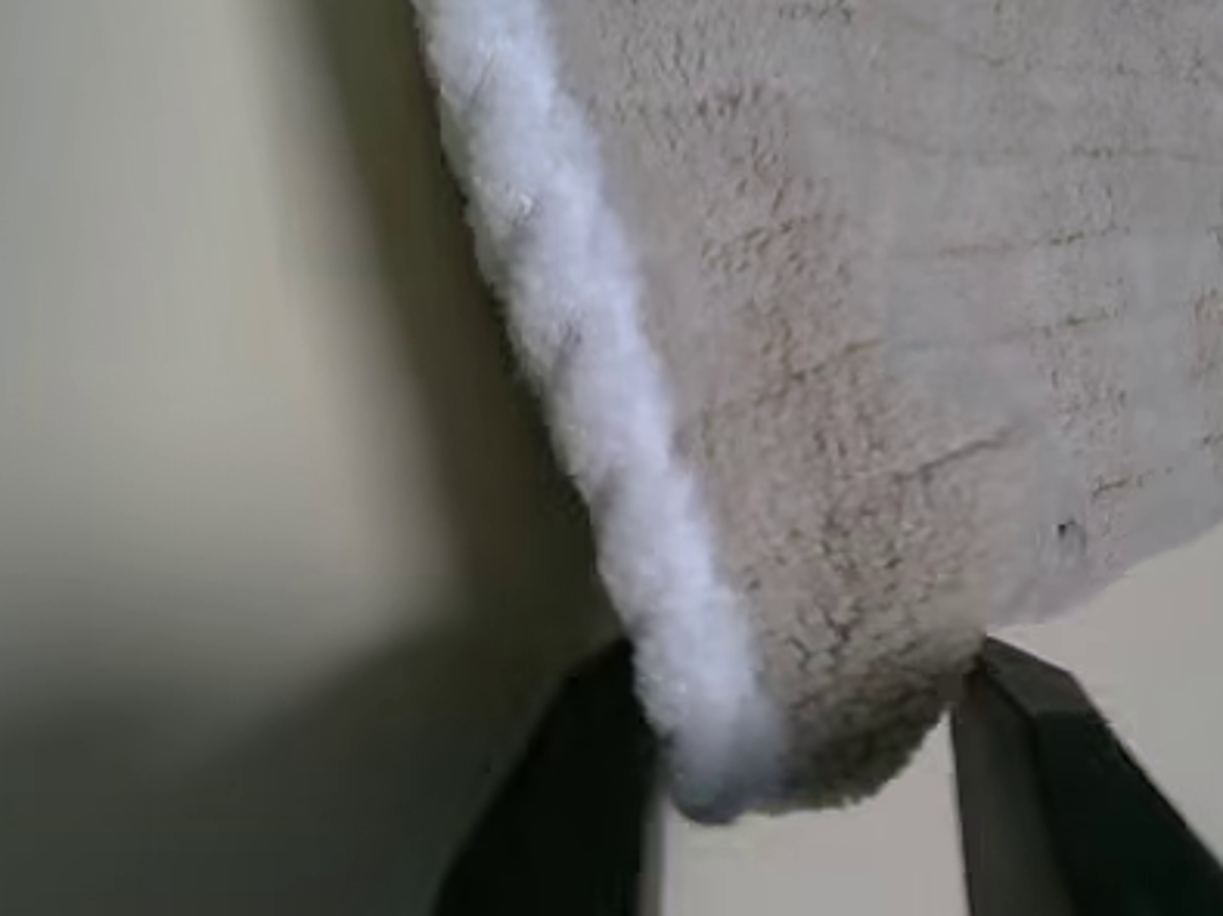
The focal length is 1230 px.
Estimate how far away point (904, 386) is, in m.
0.122
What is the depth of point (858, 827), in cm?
17.3
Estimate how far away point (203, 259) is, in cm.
10.8
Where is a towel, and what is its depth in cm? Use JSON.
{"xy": [870, 113], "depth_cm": 12.6}
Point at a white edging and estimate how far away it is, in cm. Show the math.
Pixel: (554, 253)
Edge pixels: (507, 312), (638, 275)
Size in the image = √((638 - 507)² + (312 - 275)²) = 136 px
Physical size ≈ 1.1 cm
Depth = focal length · physical size / size in the image = 1230 · 1.1 / 136 = 9.9 cm
